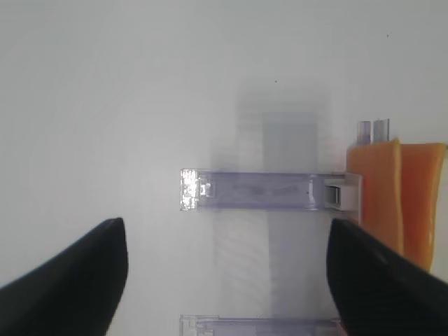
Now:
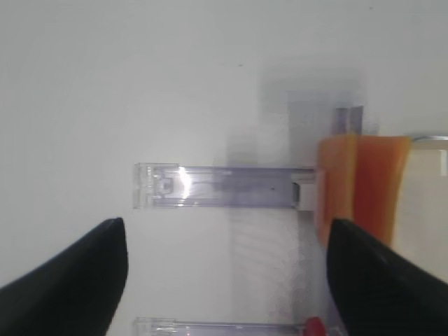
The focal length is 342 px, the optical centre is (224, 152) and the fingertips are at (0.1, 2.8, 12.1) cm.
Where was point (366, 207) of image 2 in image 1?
[410, 206]
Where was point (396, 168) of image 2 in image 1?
[435, 171]
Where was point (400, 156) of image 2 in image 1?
[438, 160]
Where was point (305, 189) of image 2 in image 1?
[346, 191]
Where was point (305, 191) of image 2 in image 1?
[346, 193]
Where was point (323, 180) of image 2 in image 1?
[362, 184]
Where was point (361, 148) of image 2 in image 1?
[404, 154]
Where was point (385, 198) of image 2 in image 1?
[429, 197]
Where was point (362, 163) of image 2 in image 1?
[405, 167]
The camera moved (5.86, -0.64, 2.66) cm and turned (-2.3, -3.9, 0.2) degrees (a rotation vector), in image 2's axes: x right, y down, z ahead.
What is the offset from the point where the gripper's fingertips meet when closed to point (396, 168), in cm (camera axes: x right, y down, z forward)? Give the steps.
Match in image 1: (435, 171)
Lens distortion: small
Corrected for the turn = (435, 171) rotated by (2.3, 3.9, -0.2) degrees = (468, 157)
Shift in x = 468 - 396 = 72 px
Pixels from centre = 468 - 224 = 244 px
Depth = (focal length * move right - pixels from centre * move ahead) / shift = (342 * 5.86 - 244 * 2.66) / 72 = (2004.12 - 649.04) / 72 = 1355.08 / 72 = 18.8 cm
Right of the camera ≈ 9.3 cm
Down from the camera ≈ 0.9 cm
Offset = (right, down, depth) - fingertips = (9.3, 0.9, 18.8) - (0.1, 2.8, 12.1) = (9.2, -1.9, 6.7) cm
If I closed now, would that point be between the fingertips? no
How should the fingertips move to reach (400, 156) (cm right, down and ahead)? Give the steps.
Match in image 1: (438, 160)
Lens distortion: small
Corrected for the turn = (438, 160) rotated by (2.3, 3.9, -0.2) degrees = (472, 145)
Shift in x = 472 - 400 = 72 px
Pixels from centre = 472 - 224 = 248 px
Depth = (focal length * move right - pixels from centre * move ahead) / shift = (342 * 5.86 - 248 * 2.66) / 72 = (2004.12 - 659.68) / 72 = 1344.44 / 72 = 18.7 cm
Right of the camera = (x - centre x) * depth / focal length = (400 - 224) * 18.7 / 342 = 9.6 cm
Down from the camera = (y - centre y) * depth / focal length = (156 - 152) * 18.7 / 342 = 0.2 cm
Offset = (right, down, depth) - fingertips = (9.6, 0.2, 18.7) - (0.1, 2.8, 12.1) = (9.5, -2.6, 6.6) cm
If I closed now, would that point be between the fingertips? no
